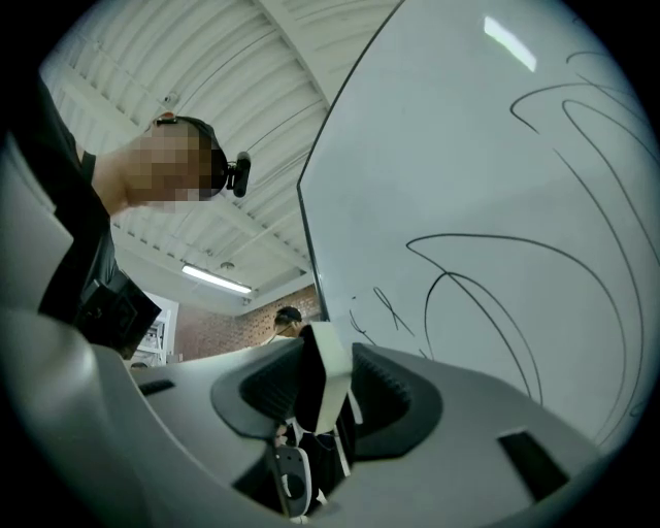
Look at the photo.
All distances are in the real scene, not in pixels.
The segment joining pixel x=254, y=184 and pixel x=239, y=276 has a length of 203 centimeters.
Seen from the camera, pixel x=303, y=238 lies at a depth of 254 centimeters.
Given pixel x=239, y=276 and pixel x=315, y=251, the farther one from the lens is pixel x=239, y=276.
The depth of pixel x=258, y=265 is 276 centimeters.
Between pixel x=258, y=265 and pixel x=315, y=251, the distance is 276 centimeters.
